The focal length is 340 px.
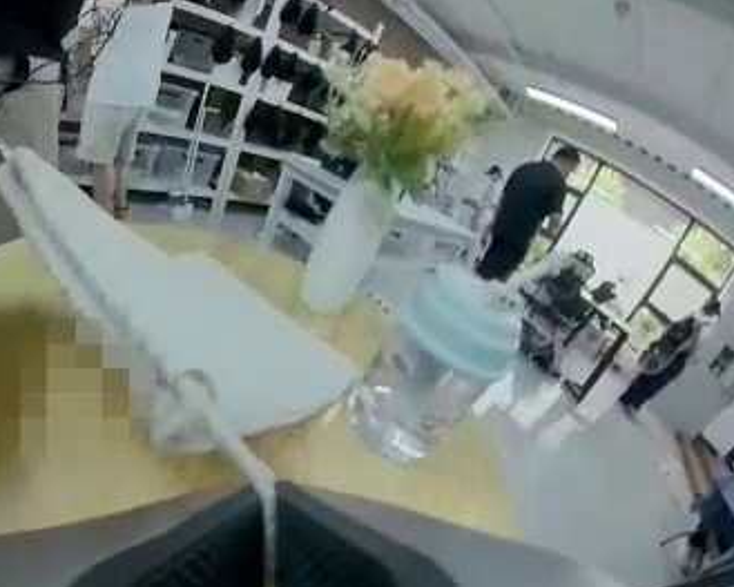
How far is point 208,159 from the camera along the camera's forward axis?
2384 millimetres

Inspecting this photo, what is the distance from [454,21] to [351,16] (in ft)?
5.134

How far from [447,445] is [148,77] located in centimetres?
202.3

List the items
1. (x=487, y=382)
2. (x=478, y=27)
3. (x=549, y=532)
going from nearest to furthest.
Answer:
(x=487, y=382) → (x=549, y=532) → (x=478, y=27)

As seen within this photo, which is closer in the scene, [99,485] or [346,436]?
[99,485]

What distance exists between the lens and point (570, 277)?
5273 millimetres

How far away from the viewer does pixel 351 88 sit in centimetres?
28.5

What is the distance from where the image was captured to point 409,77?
0.877ft

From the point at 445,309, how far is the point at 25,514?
0.289 metres

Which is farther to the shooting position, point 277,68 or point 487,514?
point 277,68

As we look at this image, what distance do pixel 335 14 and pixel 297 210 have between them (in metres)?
2.179

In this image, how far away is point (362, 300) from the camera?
0.525 meters

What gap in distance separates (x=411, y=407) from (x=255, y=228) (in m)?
2.914

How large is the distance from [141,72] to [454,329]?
1958mm

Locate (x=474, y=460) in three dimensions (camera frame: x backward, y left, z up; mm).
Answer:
(-334, -118, -171)

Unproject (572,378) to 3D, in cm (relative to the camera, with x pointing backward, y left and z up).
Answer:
(-347.5, -224.6, -86.4)

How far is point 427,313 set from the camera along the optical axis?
242mm

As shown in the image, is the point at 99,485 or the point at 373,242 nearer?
the point at 99,485

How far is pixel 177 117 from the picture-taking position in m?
2.011

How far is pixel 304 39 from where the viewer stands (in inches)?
92.46

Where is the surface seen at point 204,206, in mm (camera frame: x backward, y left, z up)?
(-2683, 1399, 796)

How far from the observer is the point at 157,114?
1903 mm

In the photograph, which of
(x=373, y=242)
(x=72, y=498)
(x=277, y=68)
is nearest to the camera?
(x=72, y=498)
